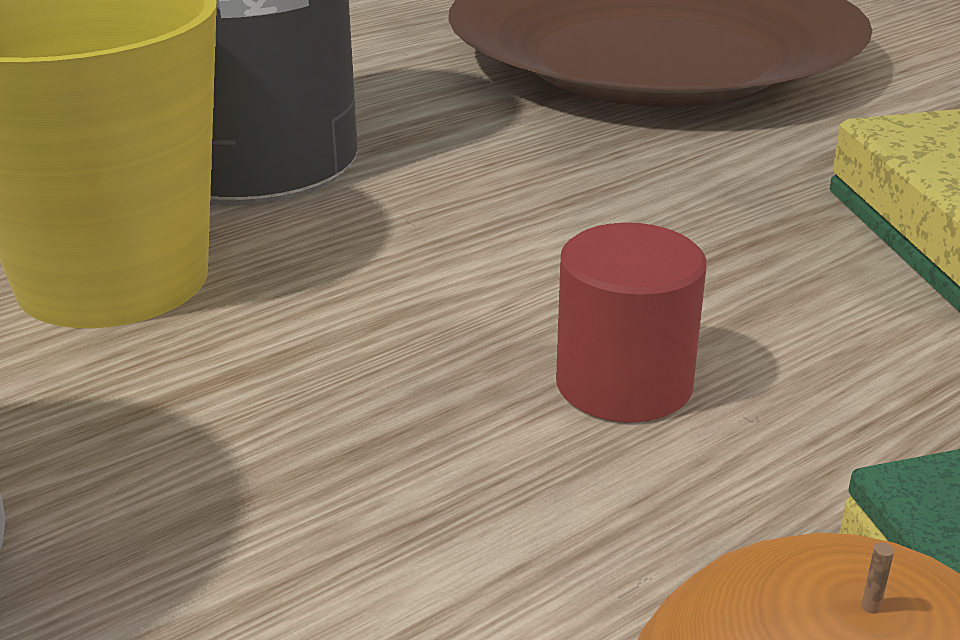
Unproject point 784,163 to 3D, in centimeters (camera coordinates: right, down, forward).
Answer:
(10.8, -5.5, 42.8)

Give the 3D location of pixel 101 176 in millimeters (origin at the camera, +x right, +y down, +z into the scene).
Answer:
(-96, -36, 306)

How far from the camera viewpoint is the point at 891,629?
157 millimetres

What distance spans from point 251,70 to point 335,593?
188mm

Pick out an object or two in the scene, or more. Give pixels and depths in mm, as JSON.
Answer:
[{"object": "plate", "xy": [664, 44], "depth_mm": 526}]

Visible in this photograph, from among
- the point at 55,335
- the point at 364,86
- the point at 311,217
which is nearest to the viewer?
the point at 55,335

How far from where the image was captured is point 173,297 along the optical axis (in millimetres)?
342

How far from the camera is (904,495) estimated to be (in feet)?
0.772

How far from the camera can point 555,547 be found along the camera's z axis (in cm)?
25.9

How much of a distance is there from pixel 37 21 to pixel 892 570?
11.21 inches

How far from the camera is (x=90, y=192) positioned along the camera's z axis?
308 millimetres

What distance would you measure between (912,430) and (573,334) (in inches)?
3.38

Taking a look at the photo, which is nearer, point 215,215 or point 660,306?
point 660,306

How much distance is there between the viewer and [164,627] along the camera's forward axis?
0.786ft

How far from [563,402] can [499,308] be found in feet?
0.159

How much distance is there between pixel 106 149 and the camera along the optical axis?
11.91 inches

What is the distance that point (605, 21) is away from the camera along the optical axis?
0.553 m

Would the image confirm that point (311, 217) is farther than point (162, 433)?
Yes
